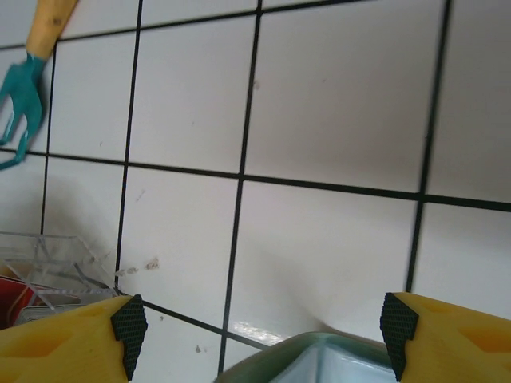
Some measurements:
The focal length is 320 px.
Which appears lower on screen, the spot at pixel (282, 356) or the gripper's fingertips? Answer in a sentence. The spot at pixel (282, 356) is lower in the image.
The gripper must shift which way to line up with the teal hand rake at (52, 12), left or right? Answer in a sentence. For alignment with the teal hand rake at (52, 12), the direction of travel is left.
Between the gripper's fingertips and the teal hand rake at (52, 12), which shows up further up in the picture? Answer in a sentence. The teal hand rake at (52, 12) is further up in the picture.
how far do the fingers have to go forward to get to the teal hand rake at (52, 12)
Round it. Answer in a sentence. Moving straight along its axis, the tool tip reaches the level of the teal hand rake at (52, 12) after 22 cm.
